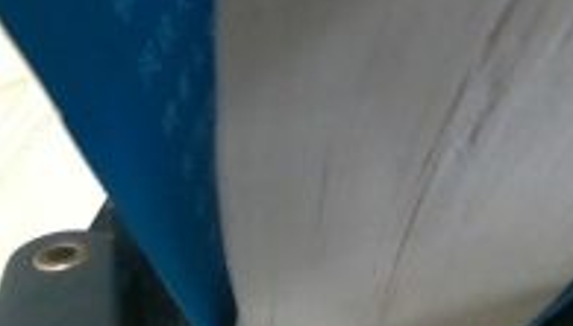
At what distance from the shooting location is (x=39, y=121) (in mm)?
265

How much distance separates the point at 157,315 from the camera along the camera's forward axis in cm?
7.9

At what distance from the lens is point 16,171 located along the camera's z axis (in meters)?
0.251

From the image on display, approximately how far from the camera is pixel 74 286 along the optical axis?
0.067 metres

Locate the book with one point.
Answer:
(492, 48)
